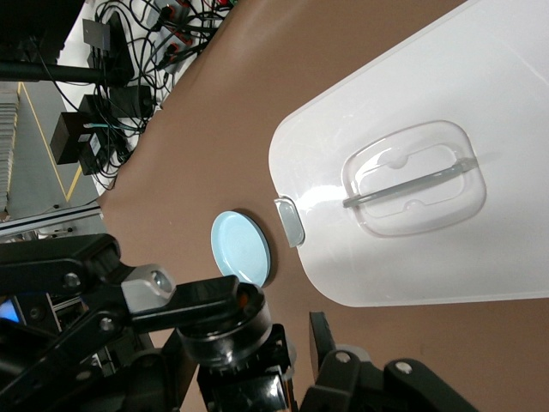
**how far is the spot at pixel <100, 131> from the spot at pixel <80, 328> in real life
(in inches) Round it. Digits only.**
40

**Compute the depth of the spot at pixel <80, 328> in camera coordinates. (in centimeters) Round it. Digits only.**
15

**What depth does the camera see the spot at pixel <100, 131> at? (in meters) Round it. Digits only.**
1.02

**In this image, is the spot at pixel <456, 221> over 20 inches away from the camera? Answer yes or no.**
No

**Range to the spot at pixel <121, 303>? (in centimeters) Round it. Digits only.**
15

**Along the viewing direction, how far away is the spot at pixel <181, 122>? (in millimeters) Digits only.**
790

